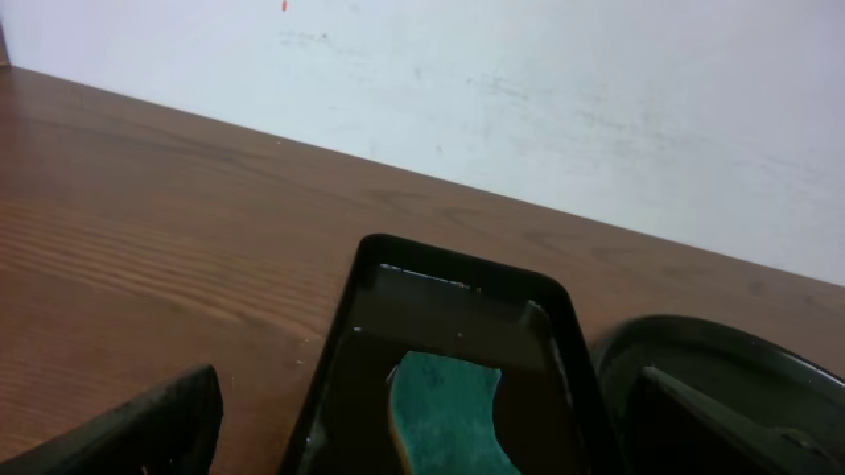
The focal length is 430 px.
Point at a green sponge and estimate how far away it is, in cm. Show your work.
Position in the image: (444, 387)
Edge pixels: (390, 413), (491, 413)
Size in the image = 491 − 390 = 101 px
Actual size ≈ 6.2 cm
Distance = focal length × actual size ÷ size in the image = 430 × 6.2 ÷ 101 = 26.4 cm
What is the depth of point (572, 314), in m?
0.356
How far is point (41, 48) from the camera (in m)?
0.550
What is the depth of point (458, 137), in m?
0.586
